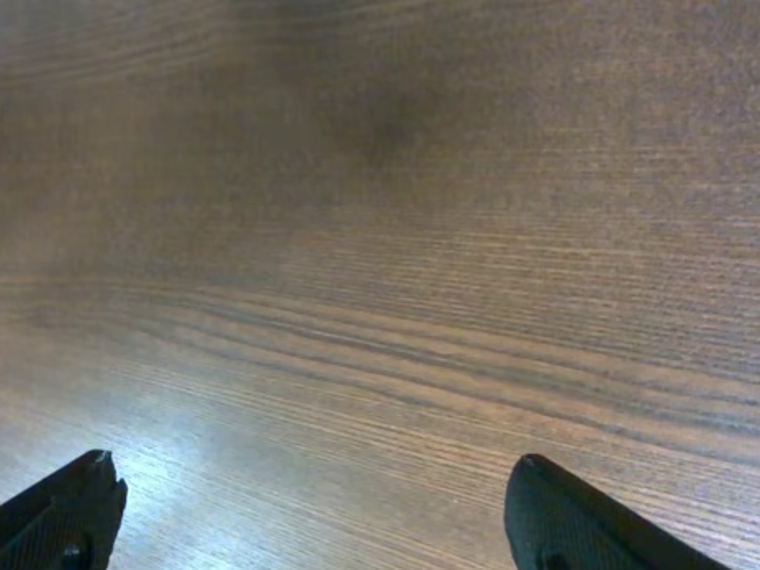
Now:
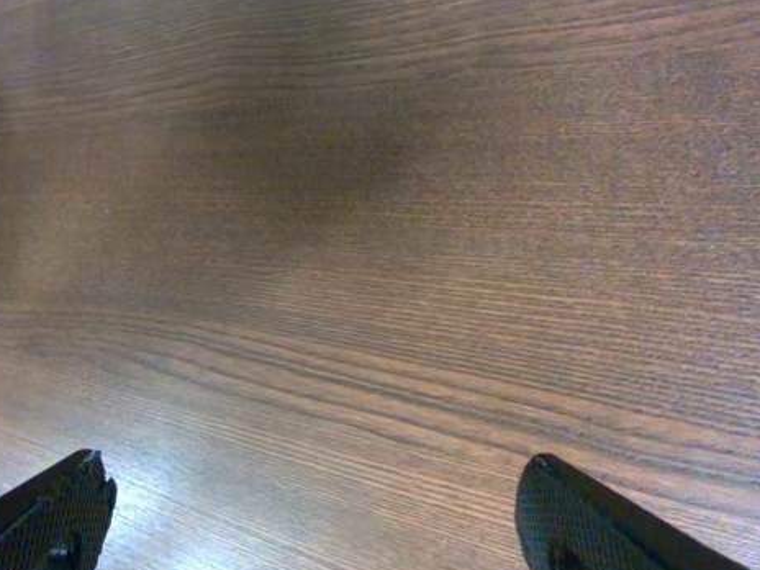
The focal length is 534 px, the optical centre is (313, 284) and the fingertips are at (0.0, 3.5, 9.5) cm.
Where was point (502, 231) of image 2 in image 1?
[512, 182]
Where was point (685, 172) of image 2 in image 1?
[709, 111]
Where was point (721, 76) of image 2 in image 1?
[750, 4]
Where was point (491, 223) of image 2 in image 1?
[501, 174]
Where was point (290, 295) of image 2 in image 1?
[295, 257]
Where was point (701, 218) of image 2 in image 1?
[726, 159]
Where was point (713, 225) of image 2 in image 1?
[738, 165]
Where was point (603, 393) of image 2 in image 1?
[620, 347]
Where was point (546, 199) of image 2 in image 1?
[559, 146]
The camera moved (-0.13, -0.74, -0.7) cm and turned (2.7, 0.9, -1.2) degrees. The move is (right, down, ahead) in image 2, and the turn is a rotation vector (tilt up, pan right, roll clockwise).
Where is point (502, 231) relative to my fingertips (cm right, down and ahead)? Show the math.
In image 1: (512, 182)
Lens distortion: small
With the camera's turn undone = (512, 182) rotated by (-2.7, -0.9, 1.2) degrees = (503, 212)
Shift in y = 212 - 231 = -19 px
Pixels from centre = 212 - 284 = -72 px
Depth = (focal length * move down - pixels from centre * move ahead) / shift = (534 * (-0.74) - (-72) * (-0.7)) / (-19) = (-395.16 - 50.4) / (-19) = -445.56 / (-19) = 23.5 cm
Right of the camera = (x - centre x) * depth / focal length = (502 - 313) * 23.5 / 534 = 8.3 cm
Down from the camera = (y - centre y) * depth / focal length = (231 - 284) * 23.5 / 534 = -2.3 cm
From the fingertips = (right, down, depth) - fingertips = (8.3, -2.3, 23.5) - (0.0, 3.5, 9.5) = (8.3, -5.8, 14.0) cm
Between the fingers? no
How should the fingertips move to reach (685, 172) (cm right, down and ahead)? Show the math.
In image 1: (709, 111)
Lens distortion: small
With the camera's turn undone = (709, 111) rotated by (-2.7, -0.9, 1.2) degrees = (694, 148)
Shift in y = 148 - 172 = -24 px
Pixels from centre = 148 - 284 = -136 px
Depth = (focal length * move down - pixels from centre * move ahead) / shift = (534 * (-0.74) - (-136) * (-0.7)) / (-24) = (-395.16 - 95.2) / (-24) = -490.36 / (-24) = 20.4 cm
Right of the camera ~ 14.4 cm
Down from the camera ~ -4.3 cm
From the fingertips = (right, down, depth) - fingertips = (14.4, -4.3, 20.4) - (0.0, 3.5, 9.5) = (14.4, -7.8, 10.9) cm
Between the fingers? no
